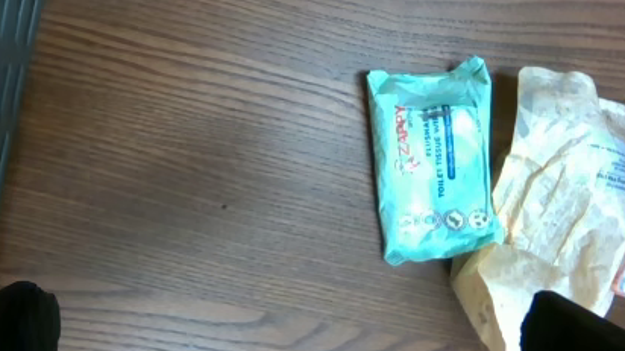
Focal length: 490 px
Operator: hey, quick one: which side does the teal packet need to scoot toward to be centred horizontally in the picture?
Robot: left
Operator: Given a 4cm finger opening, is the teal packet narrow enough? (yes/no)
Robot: no
